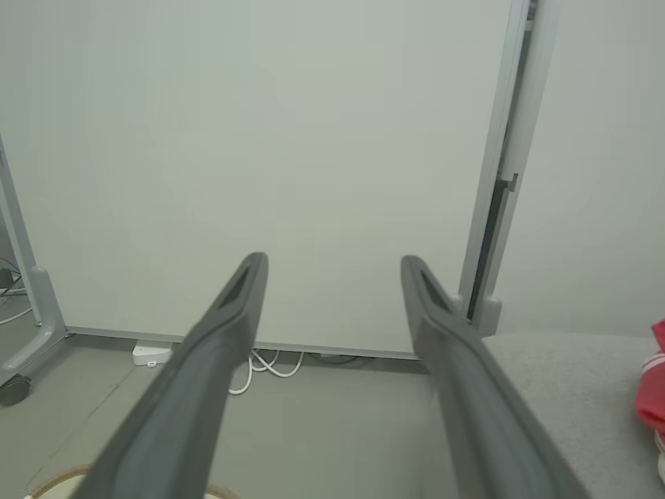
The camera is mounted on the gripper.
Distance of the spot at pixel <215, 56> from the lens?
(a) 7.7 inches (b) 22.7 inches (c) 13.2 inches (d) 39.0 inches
(b)

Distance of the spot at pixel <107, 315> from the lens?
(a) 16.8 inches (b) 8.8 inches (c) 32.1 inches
(c)

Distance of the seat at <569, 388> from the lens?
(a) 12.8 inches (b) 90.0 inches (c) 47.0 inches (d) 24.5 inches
(a)

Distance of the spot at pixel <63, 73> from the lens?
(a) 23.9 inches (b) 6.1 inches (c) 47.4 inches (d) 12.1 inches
(a)

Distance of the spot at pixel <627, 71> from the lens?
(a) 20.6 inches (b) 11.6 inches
(a)

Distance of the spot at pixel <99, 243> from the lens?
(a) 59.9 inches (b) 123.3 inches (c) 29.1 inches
(c)

